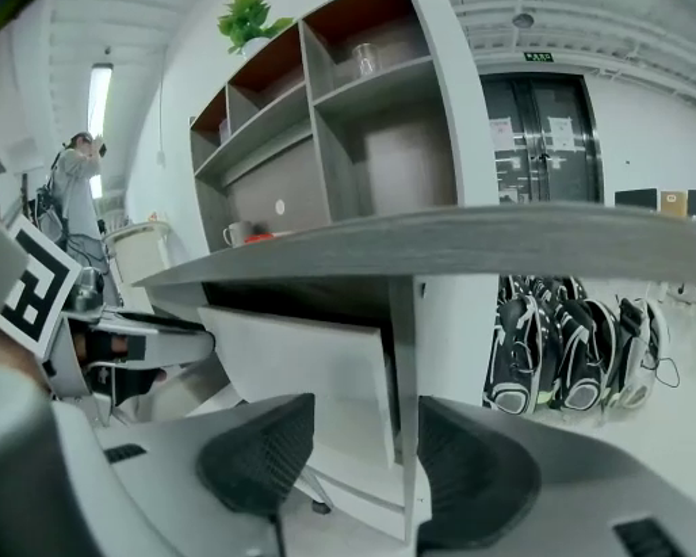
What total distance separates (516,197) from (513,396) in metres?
2.83

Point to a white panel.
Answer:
(308, 382)

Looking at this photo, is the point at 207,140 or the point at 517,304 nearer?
the point at 517,304

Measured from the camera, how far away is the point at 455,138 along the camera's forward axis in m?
0.27

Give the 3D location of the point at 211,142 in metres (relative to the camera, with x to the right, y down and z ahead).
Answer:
(-0.570, -0.568, 0.703)

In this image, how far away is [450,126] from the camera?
26.9cm

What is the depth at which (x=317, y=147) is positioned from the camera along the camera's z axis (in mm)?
384

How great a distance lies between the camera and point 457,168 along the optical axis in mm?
289

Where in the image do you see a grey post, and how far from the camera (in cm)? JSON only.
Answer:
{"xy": [402, 390], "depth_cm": 11.0}

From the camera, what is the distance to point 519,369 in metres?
0.49

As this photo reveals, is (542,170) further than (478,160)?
Yes

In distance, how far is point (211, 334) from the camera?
17.0 centimetres

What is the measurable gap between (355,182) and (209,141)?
707 mm

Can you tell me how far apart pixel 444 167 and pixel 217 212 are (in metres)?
0.83

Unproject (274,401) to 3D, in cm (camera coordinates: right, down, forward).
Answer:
(-3.5, 5.6, 8.2)

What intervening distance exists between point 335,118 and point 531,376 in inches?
36.21

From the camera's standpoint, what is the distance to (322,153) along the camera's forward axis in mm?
393

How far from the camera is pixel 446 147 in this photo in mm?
364
